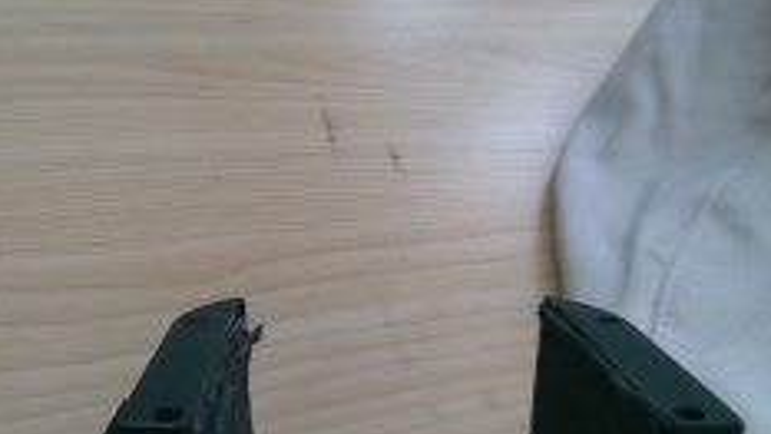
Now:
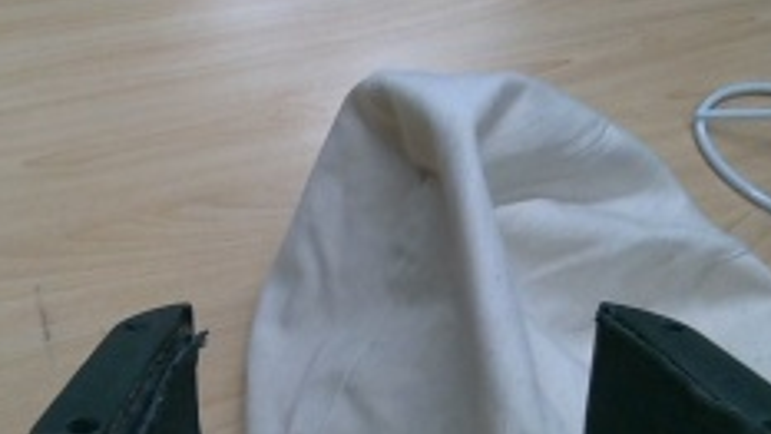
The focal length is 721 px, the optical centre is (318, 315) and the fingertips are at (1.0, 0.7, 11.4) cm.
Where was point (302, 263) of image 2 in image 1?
[636, 95]
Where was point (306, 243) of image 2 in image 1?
[643, 74]
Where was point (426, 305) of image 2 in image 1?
out of view
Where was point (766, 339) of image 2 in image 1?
out of view
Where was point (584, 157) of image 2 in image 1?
out of view
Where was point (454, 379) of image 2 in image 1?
out of view
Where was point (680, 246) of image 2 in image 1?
out of view
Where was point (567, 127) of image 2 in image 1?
out of view
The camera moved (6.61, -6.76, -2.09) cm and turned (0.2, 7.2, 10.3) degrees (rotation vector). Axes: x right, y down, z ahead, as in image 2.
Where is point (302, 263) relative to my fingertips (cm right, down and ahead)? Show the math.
In image 1: (636, 95)
Lens distortion: small
Without the rotation = (636, 95) rotated by (-0.2, -7.2, -10.3) degrees = (492, 64)
Shift in y = 64 - 263 = -199 px
Pixels from centre = 64 - 315 = -251 px
Depth = (focal length · move down - pixels from centre · move ahead) / shift = (721 · (-6.76) - (-251) · (-2.09)) / (-199) = (-4873.96 - 524.59) / (-199) = -5398.55 / (-199) = 27.1 cm
Right of the camera = (x - centre x) · depth / focal length = (302 - 318) · 27.1 / 721 = -0.6 cm
Down from the camera = (y - centre y) · depth / focal length = (263 - 315) · 27.1 / 721 = -2.0 cm
Offset = (right, down, depth) - fingertips = (-0.6, -2.0, 27.1) - (1.0, 0.7, 11.4) = (-1.6, -2.7, 15.7) cm
Between the fingers? no
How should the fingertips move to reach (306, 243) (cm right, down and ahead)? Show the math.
In image 1: (643, 74)
Lens distortion: small
Without the rotation = (643, 74) rotated by (-0.2, -7.2, -10.3) degrees = (494, 43)
Shift in y = 43 - 243 = -200 px
Pixels from centre = 43 - 315 = -272 px
Depth = (focal length · move down - pixels from centre · move ahead) / shift = (721 · (-6.76) - (-272) · (-2.09)) / (-200) = (-4873.96 - 568.48) / (-200) = -5442.44 / (-200) = 27.2 cm
Right of the camera = (x - centre x) · depth / focal length = (306 - 318) · 27.2 / 721 = -0.5 cm
Down from the camera = (y - centre y) · depth / focal length = (243 - 315) · 27.2 / 721 = -2.7 cm
Offset = (right, down, depth) - fingertips = (-0.5, -2.7, 27.2) - (1.0, 0.7, 11.4) = (-1.5, -3.4, 15.8) cm
Between the fingers? no
